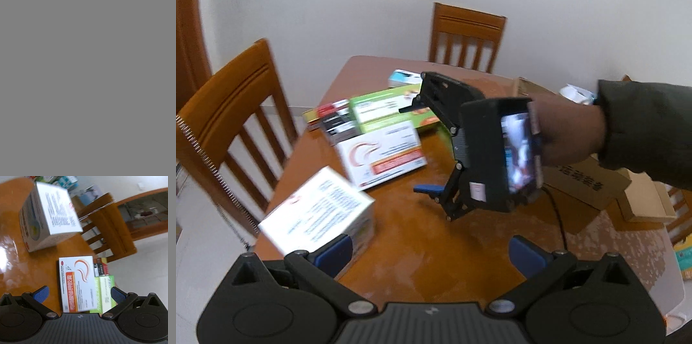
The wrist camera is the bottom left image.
What's the range from the camera to the spot at pixel [149, 277]?

About 107.1 centimeters.

If you measured from the camera, how much farther would the spot at pixel [159, 244] be than the spot at pixel [146, 281]?

About 24.0 centimeters.

Could you work out the distance between the spot at pixel [120, 217] and the spot at pixel [119, 196]?

About 133.4 centimeters.

Guess how far the spot at pixel [119, 196] is from the lens.

About 133.4 centimeters.

How far apart, point to point, are the spot at pixel [159, 244] and the spot at pixel [122, 232]?

About 139.5 centimeters.

distance camera the spot at pixel [122, 232]

About 49.8 centimeters.

Does the spot at pixel [120, 217] lie beyond 100 centimeters of the camera? Reply YES or NO.

NO.

What's the distance from my viewpoint to the spot at pixel [100, 186]?

About 131.2 centimeters.

